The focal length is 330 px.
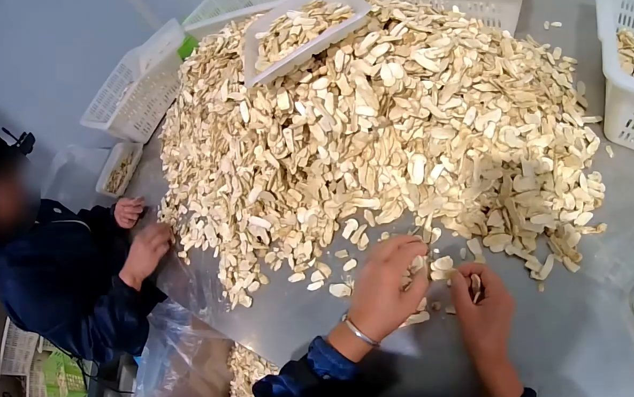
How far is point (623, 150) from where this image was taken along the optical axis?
1.257ft

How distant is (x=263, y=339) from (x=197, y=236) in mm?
295

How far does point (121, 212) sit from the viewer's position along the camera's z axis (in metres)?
0.854

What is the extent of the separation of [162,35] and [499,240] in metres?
1.254

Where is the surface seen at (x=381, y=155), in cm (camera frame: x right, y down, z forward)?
(9.5, -6.5, 48.1)

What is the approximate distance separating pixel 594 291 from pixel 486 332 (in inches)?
8.03

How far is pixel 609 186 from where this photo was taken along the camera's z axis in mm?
375

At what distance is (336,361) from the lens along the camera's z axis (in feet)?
1.146

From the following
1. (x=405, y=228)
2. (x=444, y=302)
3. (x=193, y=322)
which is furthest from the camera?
(x=193, y=322)

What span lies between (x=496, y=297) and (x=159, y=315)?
0.835 metres

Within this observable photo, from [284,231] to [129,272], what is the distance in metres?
0.401

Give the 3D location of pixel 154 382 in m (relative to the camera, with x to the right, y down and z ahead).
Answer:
(-0.470, 0.478, 0.708)

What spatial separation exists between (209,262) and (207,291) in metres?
0.064

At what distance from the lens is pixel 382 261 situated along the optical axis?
1.231ft

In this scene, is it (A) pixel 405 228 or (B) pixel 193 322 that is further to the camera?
(B) pixel 193 322

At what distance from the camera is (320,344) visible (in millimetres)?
373

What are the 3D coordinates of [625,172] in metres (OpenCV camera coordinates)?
(0.513, -0.052, 0.368)

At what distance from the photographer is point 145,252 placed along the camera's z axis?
691 mm

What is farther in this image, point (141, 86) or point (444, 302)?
point (141, 86)

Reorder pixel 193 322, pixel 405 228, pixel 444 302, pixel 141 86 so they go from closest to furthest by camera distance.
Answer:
pixel 444 302 → pixel 405 228 → pixel 193 322 → pixel 141 86

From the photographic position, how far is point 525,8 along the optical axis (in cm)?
64.5

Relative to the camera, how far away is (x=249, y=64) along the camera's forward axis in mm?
478
